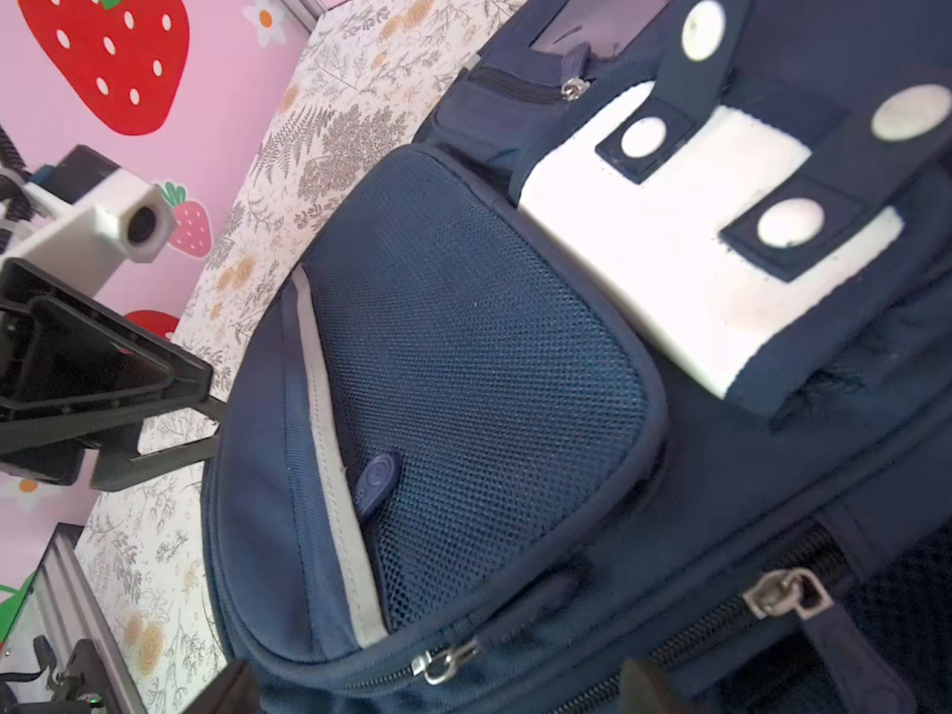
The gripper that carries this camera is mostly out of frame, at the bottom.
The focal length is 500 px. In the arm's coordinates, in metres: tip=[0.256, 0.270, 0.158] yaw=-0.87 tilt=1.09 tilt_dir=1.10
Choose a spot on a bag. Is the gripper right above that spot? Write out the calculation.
Bag: pixel (504, 394)
Going straight down, the gripper lands at: (533, 689)
Error right in the image ≈ 0.001 m
Error up in the image ≈ 0.075 m
Image right, in the arm's axes = (cos(yaw), sin(yaw)) = (cos(-0.87), sin(-0.87)) = (0.645, -0.764)
Image up, in the arm's axes = (-sin(yaw), cos(yaw)) = (0.764, 0.645)
Move = error right × image right + error up × image up = 0.001 × (0.645, -0.764) + 0.075 × (0.764, 0.645) = (0.058, 0.048) m
Goal = tip + move = (0.256, 0.270) + (0.058, 0.048) = (0.314, 0.318) m
Distance to move = √(0.058² + 0.048²) = 0.075 m
Lined up (within 0.02 m)? 0.075 ≥ 0.02, so no
